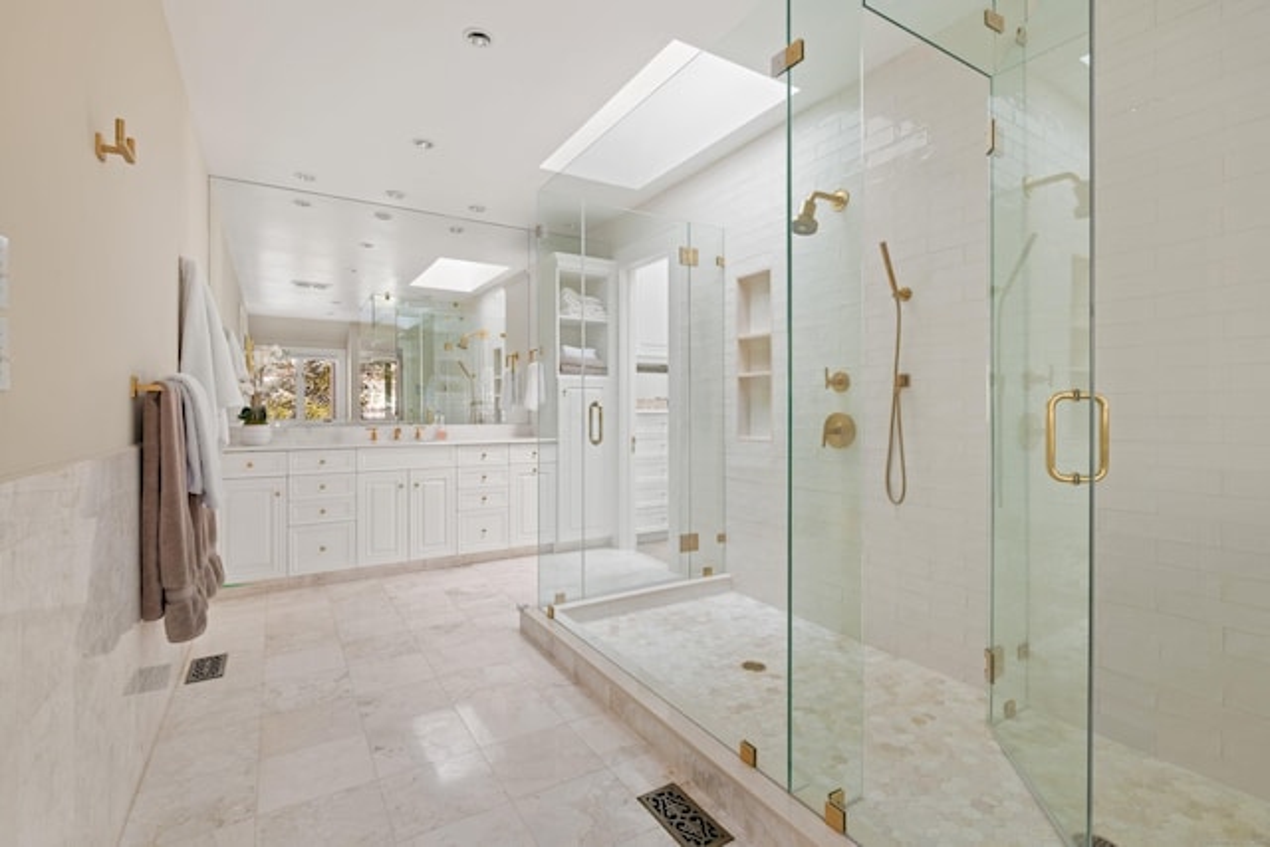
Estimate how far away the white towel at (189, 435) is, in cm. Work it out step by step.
Edge pixels: (175, 375), (201, 495)
True size ≈ 41.4 cm
Size in pixels = sqrt((201 - 175)^2 + (495 - 375)^2) = 123 px
Focal length ≈ 610 px
Distance from the camera = focal length * true size / size in pixels = 610 * 41.4 / 123 = 205.3 cm
